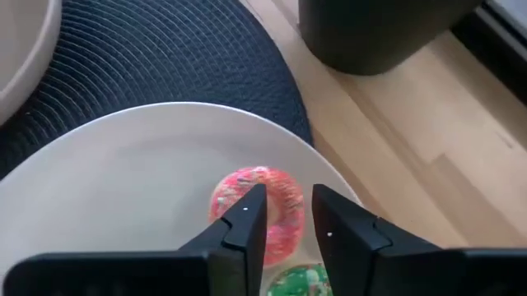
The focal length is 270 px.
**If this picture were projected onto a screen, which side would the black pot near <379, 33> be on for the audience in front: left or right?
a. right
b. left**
a.

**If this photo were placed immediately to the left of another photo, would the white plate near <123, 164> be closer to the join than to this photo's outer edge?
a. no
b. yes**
a.

